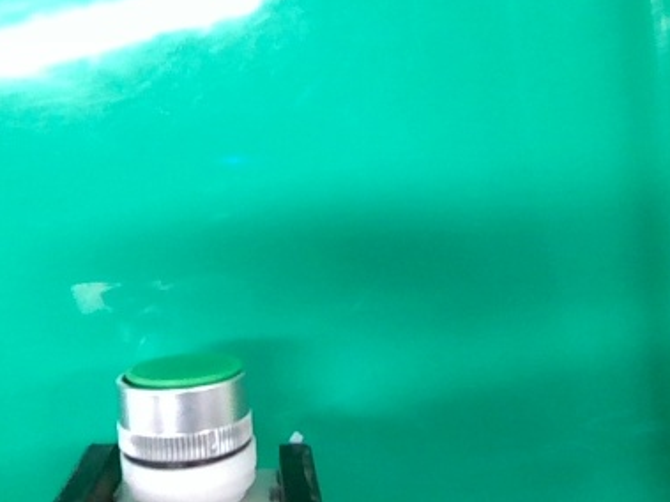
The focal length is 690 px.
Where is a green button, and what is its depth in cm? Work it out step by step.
Position in the image: (191, 370)
Edge pixels: (126, 377), (240, 365)
Span in the image = √((240 - 126)² + (377 - 365)²) = 115 px
Real span ≈ 2.4 cm
Depth = focal length · real span / span in the image = 690 · 2.4 / 115 = 14.4 cm
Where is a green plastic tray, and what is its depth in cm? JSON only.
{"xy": [403, 115], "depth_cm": 17.0}
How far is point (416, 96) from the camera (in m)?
0.169
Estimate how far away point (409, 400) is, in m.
0.181
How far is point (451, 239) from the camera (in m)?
0.174
